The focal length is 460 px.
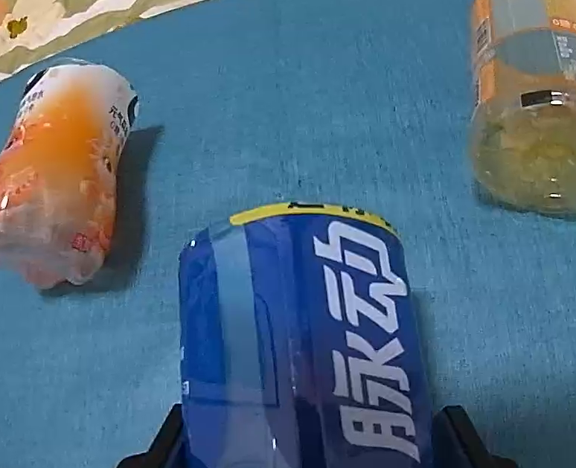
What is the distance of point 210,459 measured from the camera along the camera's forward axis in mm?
83

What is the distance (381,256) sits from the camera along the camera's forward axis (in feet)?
0.34

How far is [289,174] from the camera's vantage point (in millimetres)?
185

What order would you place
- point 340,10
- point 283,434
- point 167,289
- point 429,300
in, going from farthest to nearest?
point 340,10 → point 167,289 → point 429,300 → point 283,434

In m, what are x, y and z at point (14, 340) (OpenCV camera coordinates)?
(-0.129, 0.045, 0.183)

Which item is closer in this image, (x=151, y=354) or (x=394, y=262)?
(x=394, y=262)

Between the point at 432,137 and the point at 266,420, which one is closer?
the point at 266,420

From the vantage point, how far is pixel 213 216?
0.18 meters

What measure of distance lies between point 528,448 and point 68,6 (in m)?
0.94

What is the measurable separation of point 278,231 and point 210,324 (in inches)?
0.98

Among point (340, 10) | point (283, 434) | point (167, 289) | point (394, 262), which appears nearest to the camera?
point (283, 434)

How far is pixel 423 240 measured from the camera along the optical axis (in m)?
0.16

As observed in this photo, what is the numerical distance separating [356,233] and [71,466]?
0.472ft

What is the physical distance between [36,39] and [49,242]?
0.77 m

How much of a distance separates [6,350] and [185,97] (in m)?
0.15

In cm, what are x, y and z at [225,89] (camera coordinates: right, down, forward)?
(-3.1, -7.2, 21.8)

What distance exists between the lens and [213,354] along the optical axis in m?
0.09

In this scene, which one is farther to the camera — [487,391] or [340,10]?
[340,10]

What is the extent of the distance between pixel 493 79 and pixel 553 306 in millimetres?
79

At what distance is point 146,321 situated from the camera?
0.17 metres

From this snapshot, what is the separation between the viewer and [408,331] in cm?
9.9

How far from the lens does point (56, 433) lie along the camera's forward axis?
15.7cm

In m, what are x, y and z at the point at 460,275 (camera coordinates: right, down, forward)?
(0.060, 0.013, 0.150)
